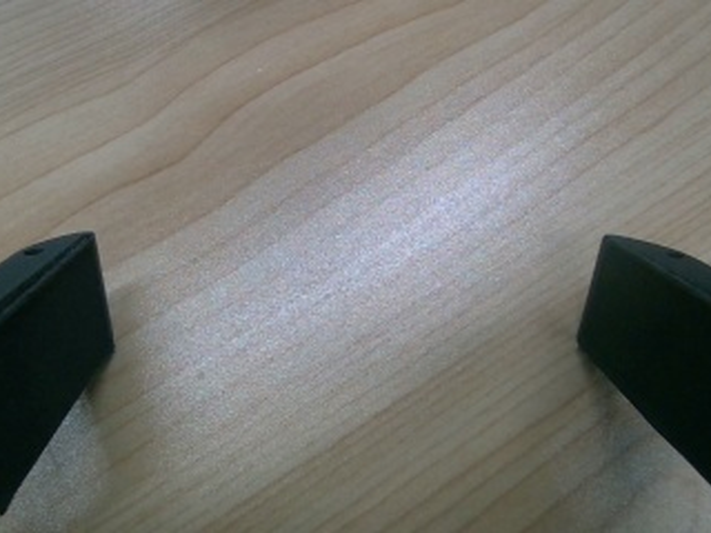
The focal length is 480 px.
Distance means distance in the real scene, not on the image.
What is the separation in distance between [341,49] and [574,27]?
6.4 centimetres

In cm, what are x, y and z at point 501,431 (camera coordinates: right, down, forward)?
(2.7, 3.1, 9.2)

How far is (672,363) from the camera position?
2.85 inches

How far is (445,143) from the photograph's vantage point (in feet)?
0.380

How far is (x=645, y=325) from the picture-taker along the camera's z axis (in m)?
0.077

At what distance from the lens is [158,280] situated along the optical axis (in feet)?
0.314

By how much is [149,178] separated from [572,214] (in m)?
0.095

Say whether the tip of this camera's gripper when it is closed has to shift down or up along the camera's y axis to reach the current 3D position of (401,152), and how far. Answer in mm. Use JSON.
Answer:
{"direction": "up", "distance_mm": 33}

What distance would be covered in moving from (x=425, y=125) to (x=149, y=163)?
6.5cm

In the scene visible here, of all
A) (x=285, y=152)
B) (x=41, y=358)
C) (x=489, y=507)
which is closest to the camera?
(x=41, y=358)

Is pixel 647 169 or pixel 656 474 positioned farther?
pixel 647 169

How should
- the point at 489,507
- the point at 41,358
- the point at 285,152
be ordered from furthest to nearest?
the point at 285,152
the point at 489,507
the point at 41,358

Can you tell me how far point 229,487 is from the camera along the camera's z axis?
3.27 inches

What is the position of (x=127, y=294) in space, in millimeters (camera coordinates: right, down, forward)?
(-46, 6, 94)

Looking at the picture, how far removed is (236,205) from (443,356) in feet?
0.177

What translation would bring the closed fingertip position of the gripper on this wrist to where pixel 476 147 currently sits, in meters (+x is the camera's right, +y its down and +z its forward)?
(0.027, -0.035, 0.003)

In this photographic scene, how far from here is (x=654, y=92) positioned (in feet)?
0.419

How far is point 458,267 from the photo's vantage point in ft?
0.340

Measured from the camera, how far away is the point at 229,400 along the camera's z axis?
89 mm

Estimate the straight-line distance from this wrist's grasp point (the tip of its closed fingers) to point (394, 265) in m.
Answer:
0.014

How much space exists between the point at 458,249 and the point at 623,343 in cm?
3.6

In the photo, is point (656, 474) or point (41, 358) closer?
point (41, 358)

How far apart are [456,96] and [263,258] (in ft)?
0.209

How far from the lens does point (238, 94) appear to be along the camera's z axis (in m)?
0.116

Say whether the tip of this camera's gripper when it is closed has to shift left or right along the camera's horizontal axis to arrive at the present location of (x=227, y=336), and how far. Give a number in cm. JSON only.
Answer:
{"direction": "left", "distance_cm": 2.6}

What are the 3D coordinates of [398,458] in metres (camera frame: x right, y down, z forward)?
(0.008, 0.035, 0.088)
